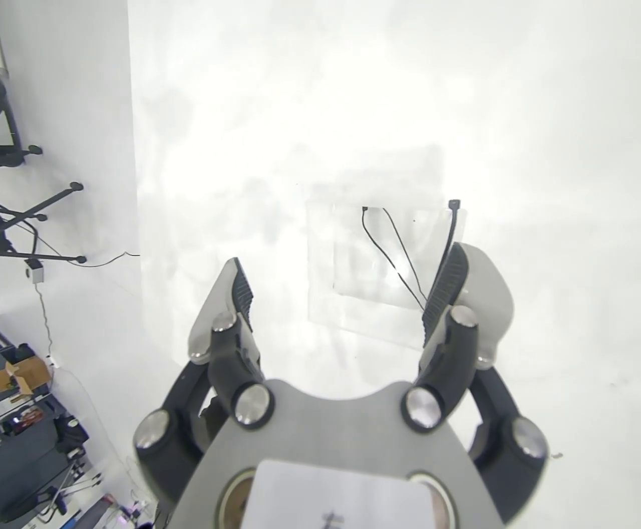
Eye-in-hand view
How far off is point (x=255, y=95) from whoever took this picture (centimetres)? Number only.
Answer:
18.0
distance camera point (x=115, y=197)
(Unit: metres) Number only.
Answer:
1.410
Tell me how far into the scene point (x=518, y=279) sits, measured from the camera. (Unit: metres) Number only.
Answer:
0.150
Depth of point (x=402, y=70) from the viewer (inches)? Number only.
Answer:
5.6
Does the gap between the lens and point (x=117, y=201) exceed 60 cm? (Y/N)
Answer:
Y
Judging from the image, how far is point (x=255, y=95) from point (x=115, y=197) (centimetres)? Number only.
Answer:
183.1
